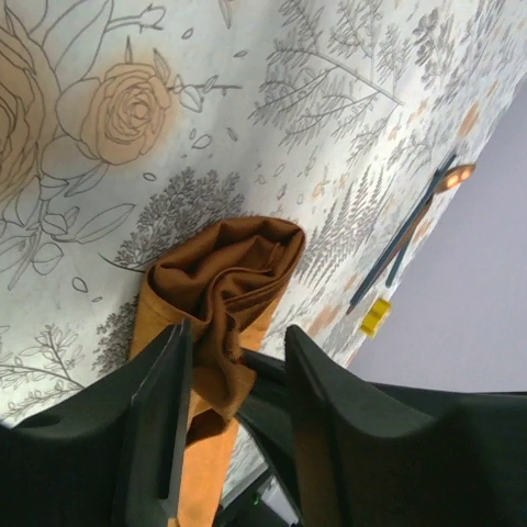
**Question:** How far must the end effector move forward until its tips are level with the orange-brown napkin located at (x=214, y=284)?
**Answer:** Still 2.0 cm.

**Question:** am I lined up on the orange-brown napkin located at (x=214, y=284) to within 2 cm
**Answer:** Yes

